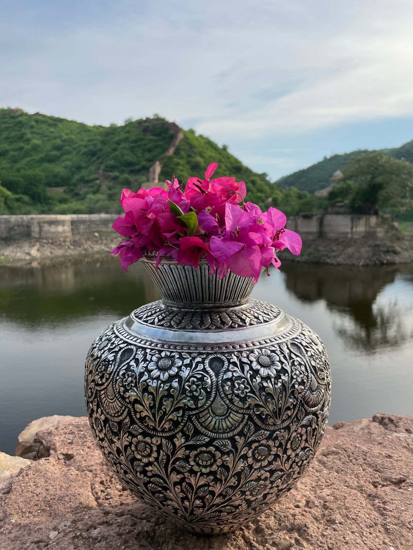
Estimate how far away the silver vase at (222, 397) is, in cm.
41.5
